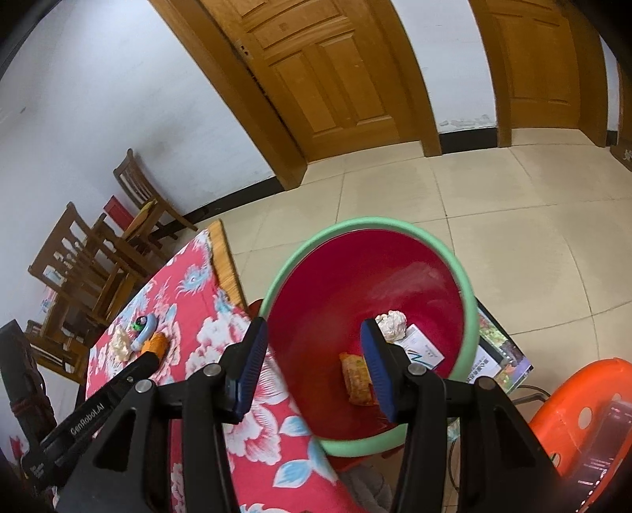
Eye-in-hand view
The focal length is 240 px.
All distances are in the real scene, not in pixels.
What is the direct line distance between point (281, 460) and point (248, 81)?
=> Roughly 62.4 in.
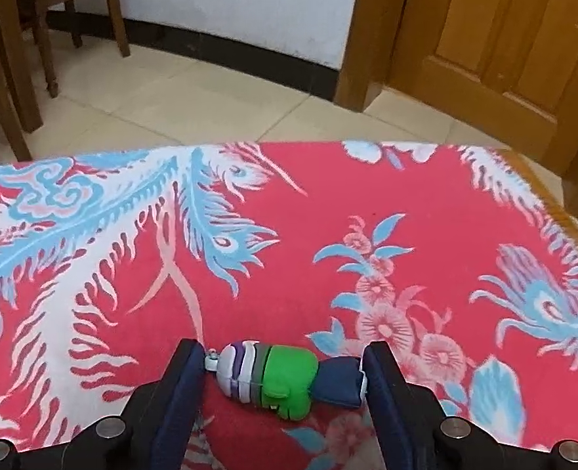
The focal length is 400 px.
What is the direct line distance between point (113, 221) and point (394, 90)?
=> Roughly 58.7 in.
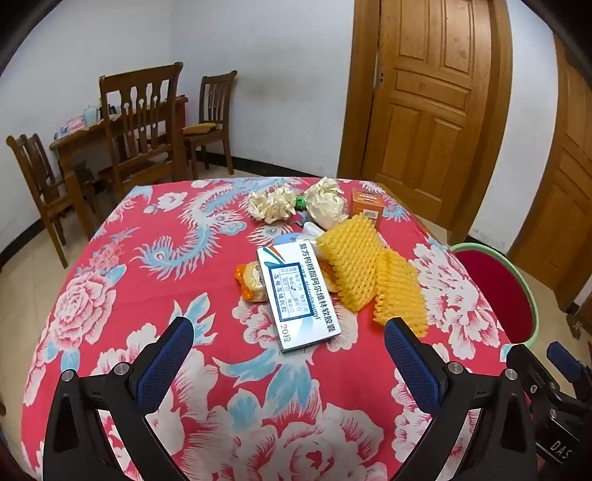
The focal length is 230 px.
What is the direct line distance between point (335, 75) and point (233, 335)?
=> Roughly 60.3 in.
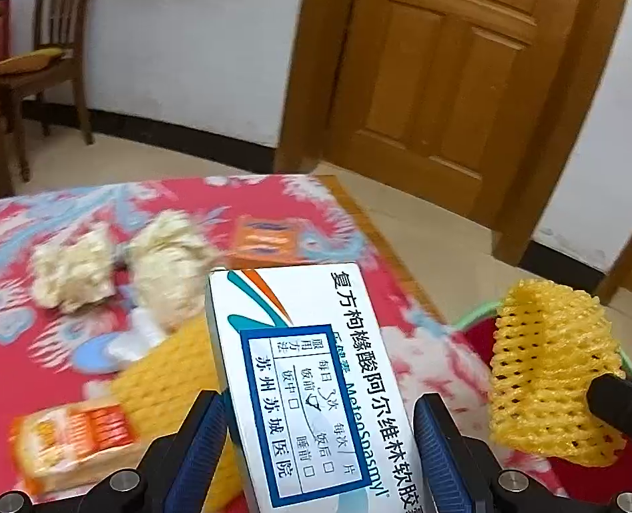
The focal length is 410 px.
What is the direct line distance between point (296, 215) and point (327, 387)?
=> Roughly 11.5 in.
